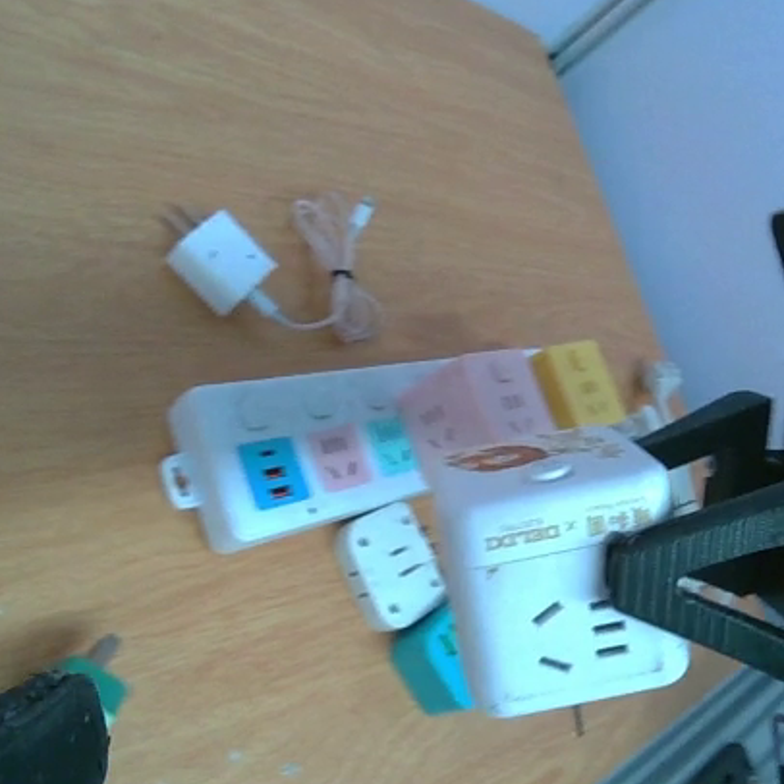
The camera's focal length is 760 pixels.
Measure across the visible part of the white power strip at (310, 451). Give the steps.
True size: about 8.0 cm
Edge pixels: (302, 376), (319, 524)
Apparent size = sqrt((319 - 302)^2 + (524 - 376)^2) = 149 px
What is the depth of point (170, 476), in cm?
35.9
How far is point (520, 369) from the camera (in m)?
0.440
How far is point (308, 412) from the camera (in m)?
0.398
